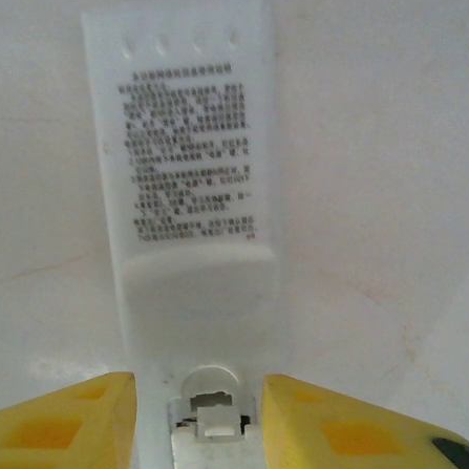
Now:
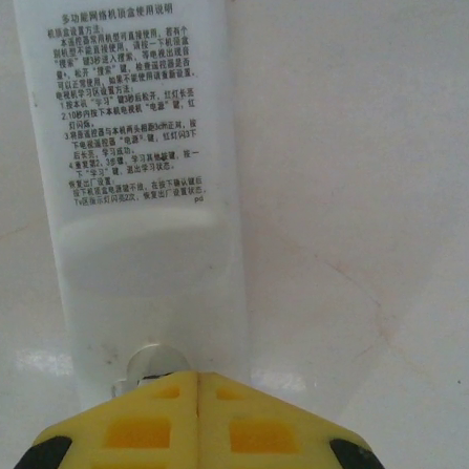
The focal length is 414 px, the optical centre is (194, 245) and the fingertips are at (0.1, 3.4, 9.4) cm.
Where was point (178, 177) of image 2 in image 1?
[233, 217]
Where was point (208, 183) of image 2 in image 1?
[259, 222]
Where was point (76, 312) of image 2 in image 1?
[134, 336]
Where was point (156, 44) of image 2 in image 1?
[216, 100]
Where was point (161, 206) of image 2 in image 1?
[216, 242]
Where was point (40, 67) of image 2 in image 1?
[110, 119]
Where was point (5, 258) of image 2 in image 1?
[63, 284]
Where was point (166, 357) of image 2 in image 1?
[218, 377]
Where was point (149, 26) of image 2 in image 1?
[210, 84]
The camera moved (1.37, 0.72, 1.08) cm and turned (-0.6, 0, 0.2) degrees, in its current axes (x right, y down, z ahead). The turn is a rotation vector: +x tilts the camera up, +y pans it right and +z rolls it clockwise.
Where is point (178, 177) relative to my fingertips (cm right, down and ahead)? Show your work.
Match in image 1: (233, 217)
Lens distortion: small
With the camera's turn undone = (233, 217) rotated by (0.6, 0, -0.2) degrees = (233, 213)
Disparity in x = 233 - 178 = 55 px
Pixels from centre = 233 - 194 = 39 px
Depth = (focal length · move right - pixels from centre · move ahead) / disparity = (414 · 1.37 - 39 · 1.08) / 55 = (567.18 - 42.12) / 55 = 525.06 / 55 = 9.5 cm
Right of the camera = (x - centre x) · depth / focal length = (178 - 194) · 9.5 / 414 = -0.4 cm
Down from the camera = (y - centre y) · depth / focal length = (177 - 245) · 9.5 / 414 = -1.6 cm
From the fingertips = (right, down, depth) - fingertips = (-0.4, -1.6, 9.5) - (0.1, 3.4, 9.4) = (-0.5, -5.0, 0.1) cm
Between the fingers? no
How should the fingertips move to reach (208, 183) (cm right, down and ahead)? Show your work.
Match in image 1: (259, 222)
Lens distortion: small
With the camera's turn undone = (259, 222) rotated by (0.6, 0, -0.2) degrees = (259, 217)
Disparity in x = 259 - 208 = 51 px
Pixels from centre = 259 - 194 = 65 px
Depth = (focal length · move right - pixels from centre · move ahead) / disparity = (414 · 1.37 - 65 · 1.08) / 51 = (567.18 - 70.2) / 51 = 496.98 / 51 = 9.7 cm
Right of the camera = (x - centre x) · depth / focal length = (208 - 194) · 9.7 / 414 = 0.3 cm
Down from the camera = (y - centre y) · depth / focal length = (183 - 245) · 9.7 / 414 = -1.5 cm
From the fingertips = (right, down, depth) - fingertips = (0.3, -1.5, 9.7) - (0.1, 3.4, 9.4) = (0.2, -4.9, 0.3) cm
Between the fingers? no
